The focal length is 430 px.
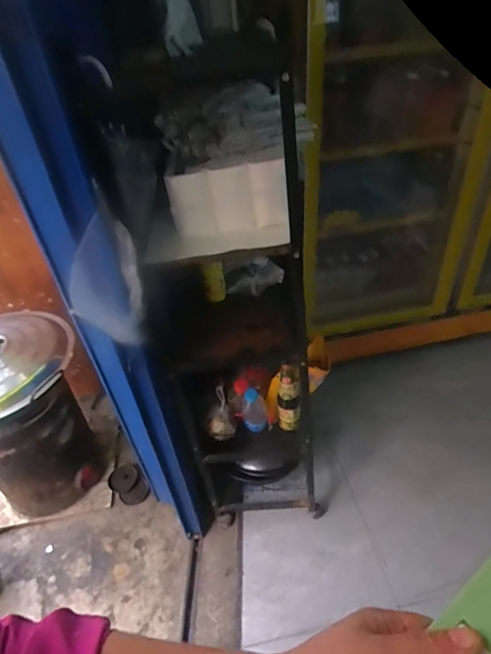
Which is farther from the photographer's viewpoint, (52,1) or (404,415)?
(404,415)

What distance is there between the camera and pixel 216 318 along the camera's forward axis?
1.130m

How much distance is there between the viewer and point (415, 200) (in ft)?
5.949

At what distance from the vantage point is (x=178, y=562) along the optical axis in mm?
1323

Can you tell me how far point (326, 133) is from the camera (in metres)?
1.305

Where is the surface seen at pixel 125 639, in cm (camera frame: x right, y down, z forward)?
(-8.3, 21.7, 29.7)

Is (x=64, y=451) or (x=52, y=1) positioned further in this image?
(x=64, y=451)

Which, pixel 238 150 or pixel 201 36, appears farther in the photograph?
pixel 201 36

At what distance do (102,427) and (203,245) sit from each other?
1194mm

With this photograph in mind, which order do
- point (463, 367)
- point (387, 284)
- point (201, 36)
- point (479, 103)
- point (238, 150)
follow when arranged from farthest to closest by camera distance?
point (387, 284)
point (463, 367)
point (479, 103)
point (201, 36)
point (238, 150)

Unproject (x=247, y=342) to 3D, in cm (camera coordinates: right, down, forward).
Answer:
(0.5, 3.7, 102.6)

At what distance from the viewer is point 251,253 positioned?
0.821 metres

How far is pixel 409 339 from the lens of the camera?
67.03 inches

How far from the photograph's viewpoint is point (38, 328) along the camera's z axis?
52.81 inches

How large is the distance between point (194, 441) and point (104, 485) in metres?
0.603

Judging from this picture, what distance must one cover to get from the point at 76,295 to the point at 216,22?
780 mm

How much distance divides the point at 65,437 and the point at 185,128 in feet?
3.356

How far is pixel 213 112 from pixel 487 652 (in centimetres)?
81.1

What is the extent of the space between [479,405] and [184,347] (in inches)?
42.73

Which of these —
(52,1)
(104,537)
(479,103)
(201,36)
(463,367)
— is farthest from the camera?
(463,367)

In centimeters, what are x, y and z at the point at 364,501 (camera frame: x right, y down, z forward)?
(40.2, 58.9, 144.3)

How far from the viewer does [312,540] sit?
131.3 cm

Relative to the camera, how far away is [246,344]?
102.3cm
